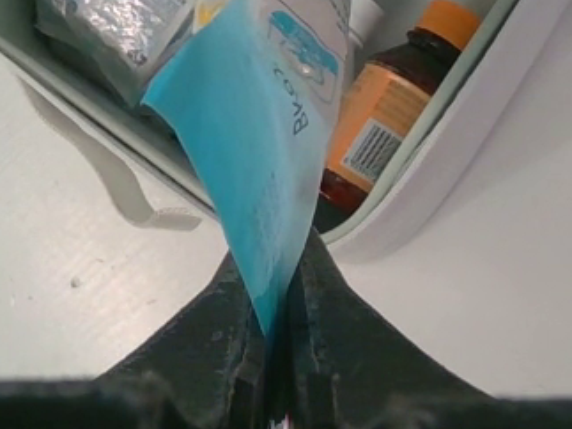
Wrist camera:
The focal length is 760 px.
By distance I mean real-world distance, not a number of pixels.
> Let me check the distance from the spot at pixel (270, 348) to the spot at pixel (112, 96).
30.8 cm
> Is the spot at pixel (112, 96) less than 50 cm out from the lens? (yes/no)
yes
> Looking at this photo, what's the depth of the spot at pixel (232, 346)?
8.8 cm
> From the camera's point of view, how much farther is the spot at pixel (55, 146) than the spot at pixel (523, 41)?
10.8 cm
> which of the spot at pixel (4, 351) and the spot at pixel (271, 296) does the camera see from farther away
the spot at pixel (4, 351)
